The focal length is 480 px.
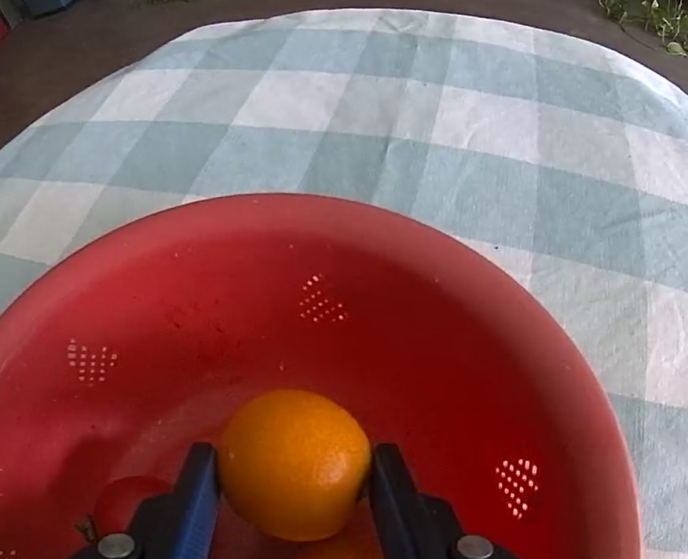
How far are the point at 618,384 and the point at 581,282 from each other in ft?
0.146

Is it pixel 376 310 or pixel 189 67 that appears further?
pixel 189 67

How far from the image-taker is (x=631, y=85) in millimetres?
253

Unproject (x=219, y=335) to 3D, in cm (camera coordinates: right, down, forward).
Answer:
(-4.2, 1.9, 15.9)

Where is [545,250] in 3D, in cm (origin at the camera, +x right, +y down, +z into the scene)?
(8.5, -1.4, 19.0)

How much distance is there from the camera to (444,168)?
0.220 m

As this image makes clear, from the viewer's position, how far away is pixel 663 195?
20.3 cm

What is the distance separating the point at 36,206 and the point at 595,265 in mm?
292

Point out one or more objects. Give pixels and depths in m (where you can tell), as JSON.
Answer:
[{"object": "tomato", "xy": [129, 496]}, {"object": "checked table", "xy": [567, 143], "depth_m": 0.225}, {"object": "red bowl", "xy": [133, 294], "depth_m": 0.143}]

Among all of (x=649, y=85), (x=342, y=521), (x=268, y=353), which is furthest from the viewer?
(x=649, y=85)

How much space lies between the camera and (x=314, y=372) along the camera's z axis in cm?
15.9

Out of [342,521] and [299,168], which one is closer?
[342,521]

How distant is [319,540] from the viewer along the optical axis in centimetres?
11.1

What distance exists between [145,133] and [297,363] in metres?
0.184

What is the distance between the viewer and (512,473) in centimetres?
11.5

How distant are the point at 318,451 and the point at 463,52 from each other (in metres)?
0.265

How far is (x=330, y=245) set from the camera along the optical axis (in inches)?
5.39

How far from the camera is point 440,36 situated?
287mm
